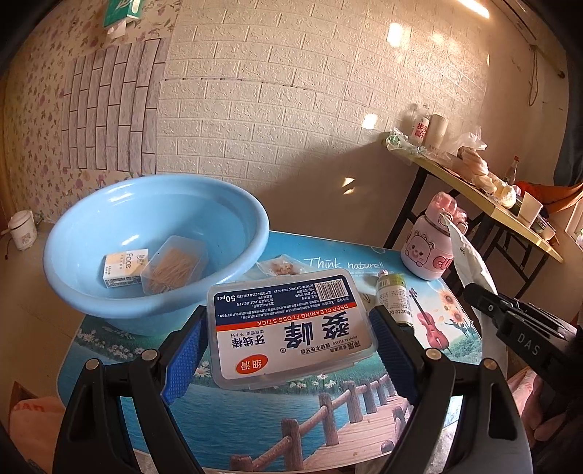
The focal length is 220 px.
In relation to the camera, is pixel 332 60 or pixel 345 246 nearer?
pixel 345 246

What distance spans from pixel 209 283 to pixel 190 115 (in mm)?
806

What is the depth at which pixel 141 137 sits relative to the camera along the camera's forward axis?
0.68 metres

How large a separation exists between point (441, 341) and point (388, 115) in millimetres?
811

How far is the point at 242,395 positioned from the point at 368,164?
893 mm

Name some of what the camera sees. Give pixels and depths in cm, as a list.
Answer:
- blue basin (233, 203): 28.2 cm

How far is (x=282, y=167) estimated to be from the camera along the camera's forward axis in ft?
2.71

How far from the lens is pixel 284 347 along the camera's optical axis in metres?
0.09

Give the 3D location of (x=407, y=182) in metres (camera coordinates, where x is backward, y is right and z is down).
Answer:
(-0.880, 0.526, -0.292)

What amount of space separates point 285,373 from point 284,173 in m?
0.83

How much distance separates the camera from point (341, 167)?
0.84m

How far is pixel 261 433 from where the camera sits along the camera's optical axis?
137 mm

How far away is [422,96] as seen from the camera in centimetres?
64.3

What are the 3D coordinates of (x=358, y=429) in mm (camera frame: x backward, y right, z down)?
(-149, 62, 168)

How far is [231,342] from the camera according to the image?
0.291 feet

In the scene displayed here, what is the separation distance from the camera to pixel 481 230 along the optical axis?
45.0 centimetres

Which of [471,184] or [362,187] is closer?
[471,184]

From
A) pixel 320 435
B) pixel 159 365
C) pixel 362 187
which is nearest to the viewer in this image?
pixel 159 365
